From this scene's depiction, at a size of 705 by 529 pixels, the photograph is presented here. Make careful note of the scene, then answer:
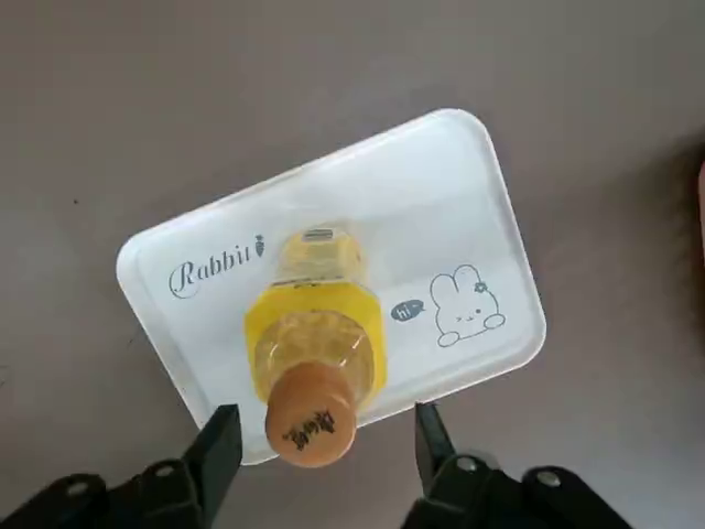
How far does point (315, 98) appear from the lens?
31.7cm

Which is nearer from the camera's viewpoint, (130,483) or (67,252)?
(130,483)

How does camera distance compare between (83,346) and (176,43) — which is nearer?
(176,43)

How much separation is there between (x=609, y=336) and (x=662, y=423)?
4.18 inches

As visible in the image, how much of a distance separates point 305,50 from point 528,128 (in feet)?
0.582

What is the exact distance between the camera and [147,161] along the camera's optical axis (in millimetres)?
324

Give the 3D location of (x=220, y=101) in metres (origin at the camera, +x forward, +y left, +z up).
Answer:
(0.315, 0.099, 0.122)

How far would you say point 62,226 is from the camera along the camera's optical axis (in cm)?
33.3

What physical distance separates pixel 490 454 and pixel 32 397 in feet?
1.341

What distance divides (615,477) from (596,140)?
1.026ft

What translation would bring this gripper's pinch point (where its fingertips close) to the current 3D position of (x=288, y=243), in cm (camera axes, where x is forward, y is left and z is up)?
(16.7, 4.1, 7.2)

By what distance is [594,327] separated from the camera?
36.6 centimetres

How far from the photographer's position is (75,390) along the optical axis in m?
0.365

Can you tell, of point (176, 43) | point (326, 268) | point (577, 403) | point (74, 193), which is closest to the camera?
point (326, 268)

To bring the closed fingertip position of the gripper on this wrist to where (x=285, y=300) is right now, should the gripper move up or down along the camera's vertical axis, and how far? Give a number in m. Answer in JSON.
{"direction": "up", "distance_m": 0.040}

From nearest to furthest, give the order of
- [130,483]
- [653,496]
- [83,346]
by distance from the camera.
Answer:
[130,483] → [83,346] → [653,496]

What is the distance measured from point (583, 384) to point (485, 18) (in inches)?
12.34

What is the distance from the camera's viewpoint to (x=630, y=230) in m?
0.347

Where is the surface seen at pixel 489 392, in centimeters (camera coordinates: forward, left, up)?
(37.7, -12.0, -11.2)

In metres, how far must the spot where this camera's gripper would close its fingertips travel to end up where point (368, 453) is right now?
0.260

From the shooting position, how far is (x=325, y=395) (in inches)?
5.36

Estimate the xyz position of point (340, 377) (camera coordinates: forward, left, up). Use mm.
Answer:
(146, 4, -38)

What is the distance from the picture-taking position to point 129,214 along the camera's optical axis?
33.2 centimetres

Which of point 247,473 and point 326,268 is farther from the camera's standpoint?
point 247,473

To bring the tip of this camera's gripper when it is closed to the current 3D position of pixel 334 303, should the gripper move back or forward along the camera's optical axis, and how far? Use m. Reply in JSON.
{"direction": "forward", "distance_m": 0.022}

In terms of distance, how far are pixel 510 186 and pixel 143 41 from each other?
0.294 meters

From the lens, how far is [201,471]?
0.110 metres
